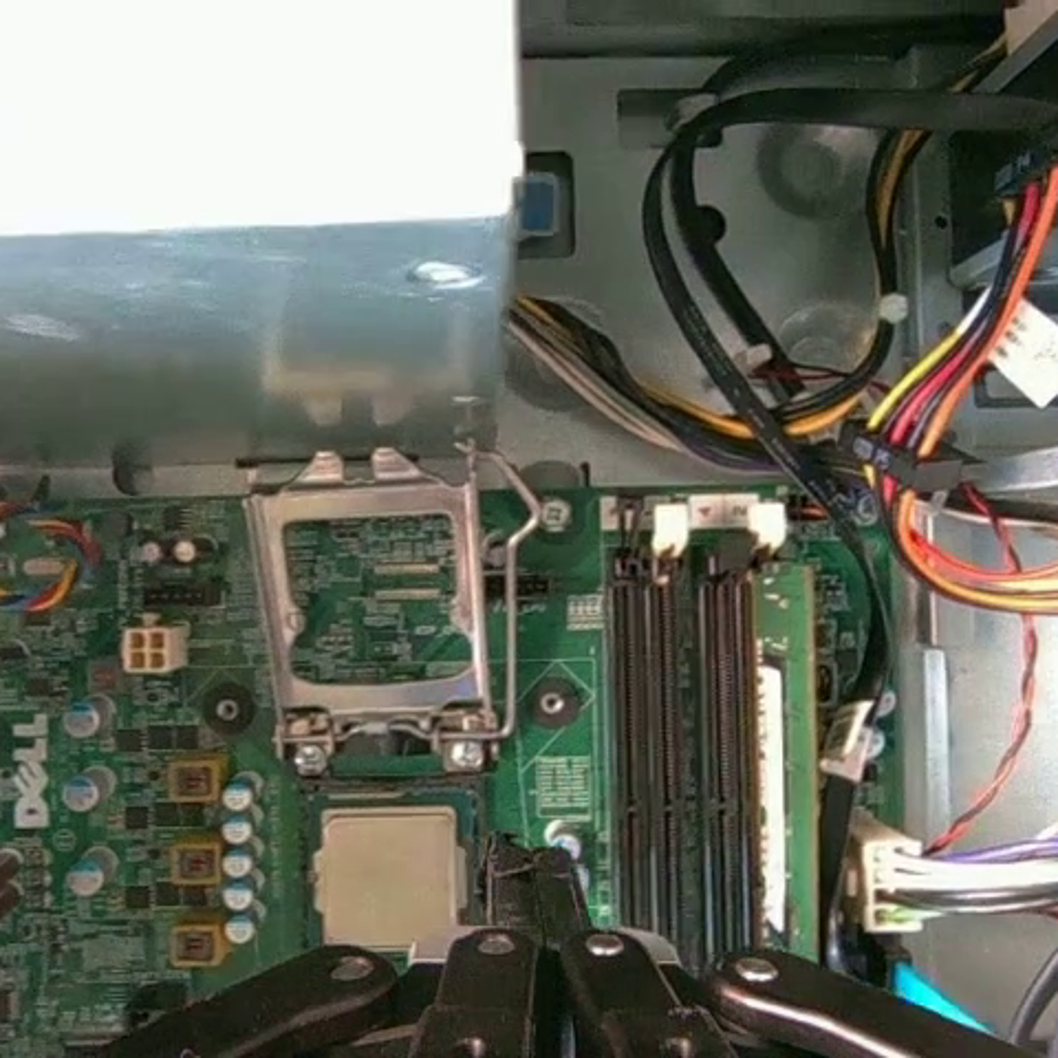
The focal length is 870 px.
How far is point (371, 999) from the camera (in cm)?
9.4
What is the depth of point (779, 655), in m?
0.18
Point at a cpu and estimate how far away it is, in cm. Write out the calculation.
Pixel: (384, 876)
Endpoints: (316, 878), (463, 878)
Size in pixels = 463 - 316 = 147 px
Actual size ≈ 3.4 cm
Distance = focal length · actual size / size in pixels = 870 · 3.4 / 147 = 20.1 cm
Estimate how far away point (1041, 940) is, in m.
0.22
